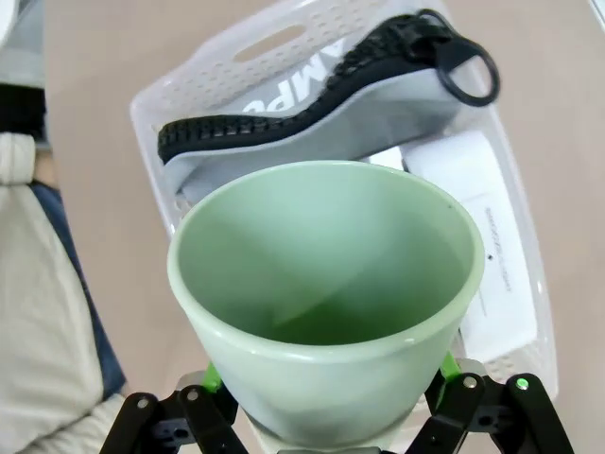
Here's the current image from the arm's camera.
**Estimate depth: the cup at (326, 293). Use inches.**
5.5

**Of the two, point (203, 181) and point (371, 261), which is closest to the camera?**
point (371, 261)

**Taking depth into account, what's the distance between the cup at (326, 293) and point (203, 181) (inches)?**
4.7

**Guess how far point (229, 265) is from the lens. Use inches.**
4.4

